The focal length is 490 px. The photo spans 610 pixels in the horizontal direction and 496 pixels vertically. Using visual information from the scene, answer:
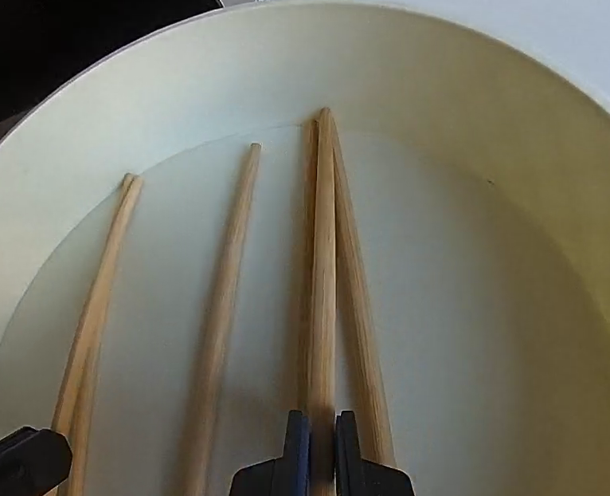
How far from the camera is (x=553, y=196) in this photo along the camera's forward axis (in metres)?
0.131

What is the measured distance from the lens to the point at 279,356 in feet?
0.495

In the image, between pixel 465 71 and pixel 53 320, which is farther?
pixel 53 320

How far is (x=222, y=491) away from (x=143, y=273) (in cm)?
8.9

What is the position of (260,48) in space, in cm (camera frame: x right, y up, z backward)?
(-1.6, 7.1, -16.5)

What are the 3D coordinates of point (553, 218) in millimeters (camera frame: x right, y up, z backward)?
(76, 11, -138)

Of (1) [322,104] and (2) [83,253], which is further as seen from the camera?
(2) [83,253]

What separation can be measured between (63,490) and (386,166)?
0.168 metres

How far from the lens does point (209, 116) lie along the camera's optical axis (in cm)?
19.3

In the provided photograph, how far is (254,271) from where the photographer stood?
0.168 meters

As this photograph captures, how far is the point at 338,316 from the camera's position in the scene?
0.492 ft

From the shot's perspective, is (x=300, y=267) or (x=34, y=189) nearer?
(x=300, y=267)

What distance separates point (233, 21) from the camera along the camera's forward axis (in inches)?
6.20

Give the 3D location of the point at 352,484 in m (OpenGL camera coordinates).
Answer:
(0.009, -0.045, -0.085)

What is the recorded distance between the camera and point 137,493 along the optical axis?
143 mm

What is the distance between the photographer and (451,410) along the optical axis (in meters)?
0.129

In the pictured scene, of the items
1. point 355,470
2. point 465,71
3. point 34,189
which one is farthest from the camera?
point 34,189

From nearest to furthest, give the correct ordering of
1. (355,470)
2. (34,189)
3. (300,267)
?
1. (355,470)
2. (300,267)
3. (34,189)

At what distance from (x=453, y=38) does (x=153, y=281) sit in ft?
0.439

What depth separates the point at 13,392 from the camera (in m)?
0.182

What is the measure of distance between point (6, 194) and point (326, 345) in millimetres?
151

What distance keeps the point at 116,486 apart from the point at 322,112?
0.155 meters

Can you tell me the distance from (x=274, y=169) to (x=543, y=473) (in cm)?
13.9
